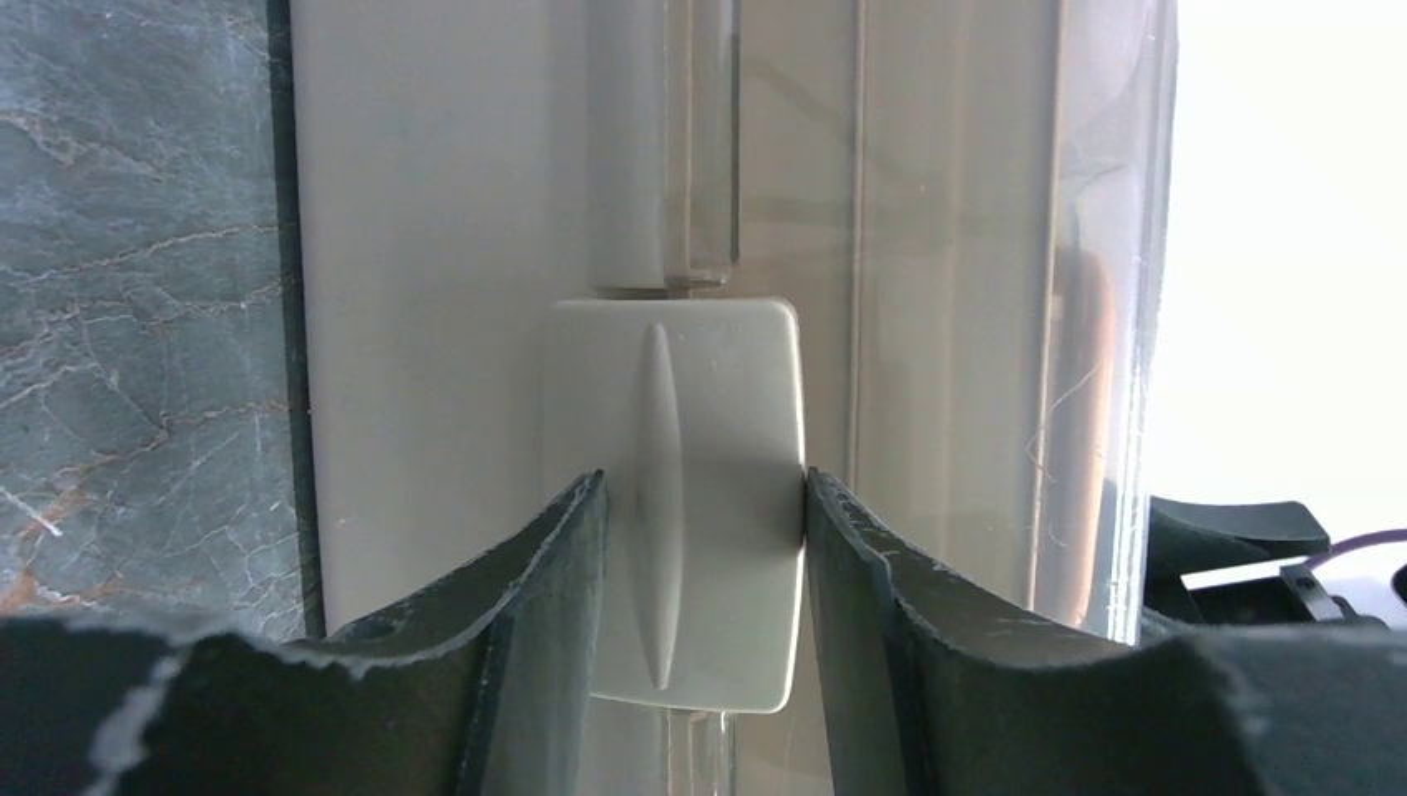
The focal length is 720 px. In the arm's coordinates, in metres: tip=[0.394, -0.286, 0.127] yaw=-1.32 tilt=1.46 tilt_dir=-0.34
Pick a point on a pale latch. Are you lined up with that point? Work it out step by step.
Pale latch: at (714, 415)
Spot straight below the gripper: (705, 489)
Error right in the image ≈ -0.005 m
Error up in the image ≈ 0.015 m
Image right, in the arm's axes = (cos(yaw), sin(yaw)) = (cos(-1.32), sin(-1.32)) = (0.248, -0.969)
Image up, in the arm's axes = (-sin(yaw), cos(yaw)) = (0.969, 0.248)
Move = error right × image right + error up × image up = -0.005 × (0.248, -0.969) + 0.015 × (0.969, 0.248) = (0.013, 0.009) m
Goal = tip + move = (0.394, -0.286) + (0.013, 0.009) = (0.407, -0.277) m
Length of the move = √(0.013² + 0.009²) = 0.016 m
Lined up (within 0.02 m)? 0.016 < 0.02, so yes
